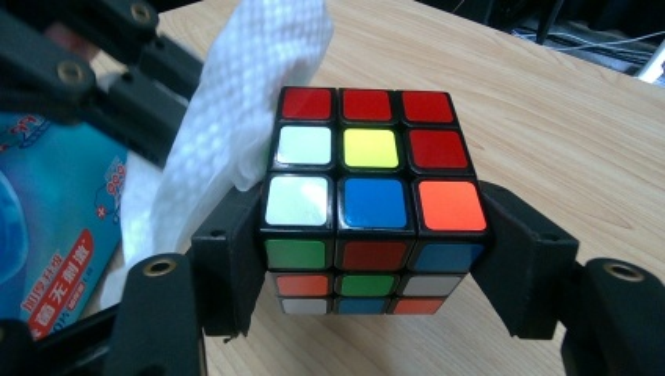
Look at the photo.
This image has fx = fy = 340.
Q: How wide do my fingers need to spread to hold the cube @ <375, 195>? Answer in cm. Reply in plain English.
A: Just about 5 cm.
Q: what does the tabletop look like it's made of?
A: it looks like light wood or a wood-grain laminate.
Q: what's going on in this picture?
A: a black gripper is holding a scrambled puzzle cube above a wooden table, with a white wipe or cloth and a blue package off to the left.
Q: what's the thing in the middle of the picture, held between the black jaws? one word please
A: cube
